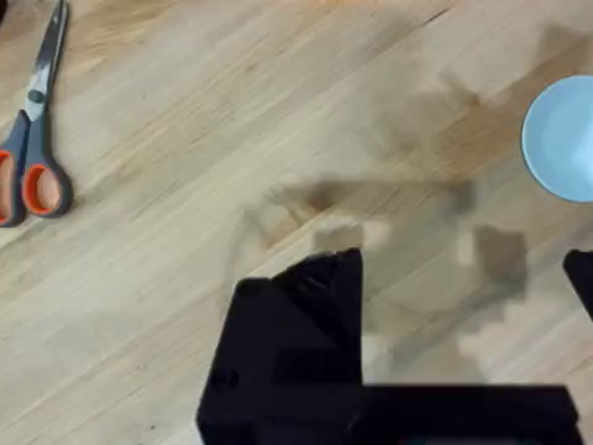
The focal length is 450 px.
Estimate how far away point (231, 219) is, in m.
0.411
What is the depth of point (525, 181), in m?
0.414
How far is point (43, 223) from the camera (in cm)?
41.1
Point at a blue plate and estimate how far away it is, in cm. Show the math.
Location: (586, 124)
Endpoints: (585, 76), (585, 200)
Size in pixels = 200 - 76 = 124 px
True size ≈ 11.3 cm
Depth = focal length × true size / size in pixels = 450 × 11.3 / 124 = 41.0 cm
